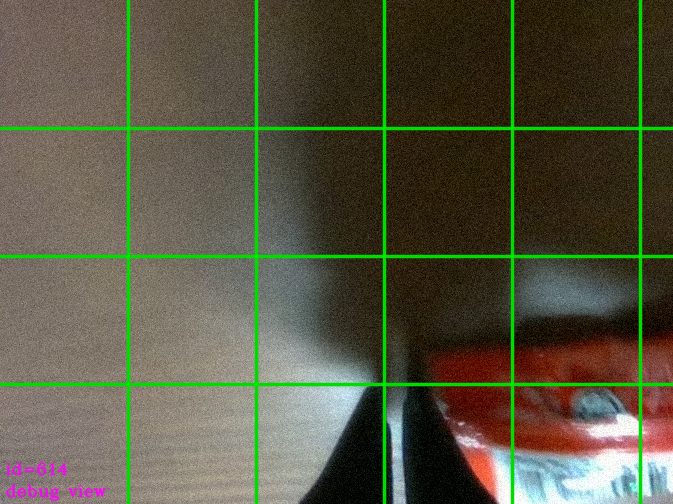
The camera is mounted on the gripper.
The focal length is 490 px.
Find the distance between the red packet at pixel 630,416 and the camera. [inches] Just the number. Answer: 2.9
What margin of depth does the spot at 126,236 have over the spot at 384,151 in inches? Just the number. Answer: 0.8
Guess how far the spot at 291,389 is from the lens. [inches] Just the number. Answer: 4.0
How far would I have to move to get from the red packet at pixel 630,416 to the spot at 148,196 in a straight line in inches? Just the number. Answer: 3.6
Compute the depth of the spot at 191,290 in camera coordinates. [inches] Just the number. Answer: 3.9
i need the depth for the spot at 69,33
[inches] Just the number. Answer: 3.4
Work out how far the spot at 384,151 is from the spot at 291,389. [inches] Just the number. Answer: 2.1
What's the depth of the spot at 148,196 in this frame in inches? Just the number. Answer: 3.7
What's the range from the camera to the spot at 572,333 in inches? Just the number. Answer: 3.2
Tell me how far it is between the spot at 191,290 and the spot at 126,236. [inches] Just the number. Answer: 0.6
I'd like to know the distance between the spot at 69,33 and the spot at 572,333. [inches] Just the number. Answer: 3.9
